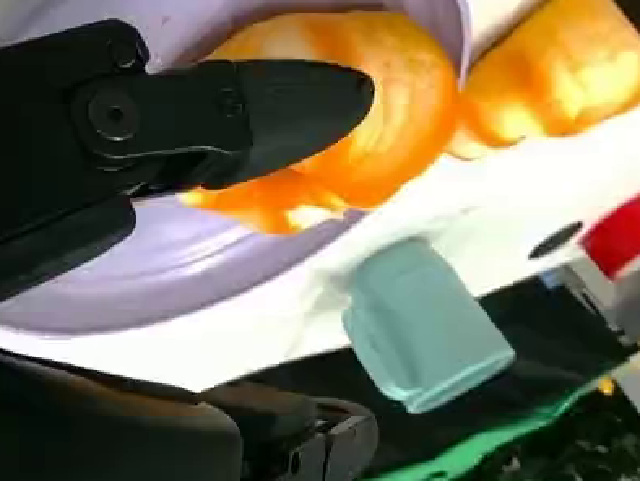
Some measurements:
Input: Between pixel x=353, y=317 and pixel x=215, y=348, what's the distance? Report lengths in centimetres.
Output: 9.9 centimetres.
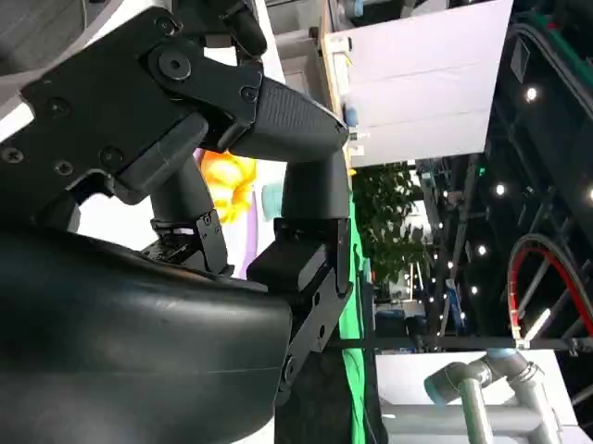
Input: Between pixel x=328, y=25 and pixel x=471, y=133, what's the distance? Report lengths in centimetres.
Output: 125.7 centimetres.
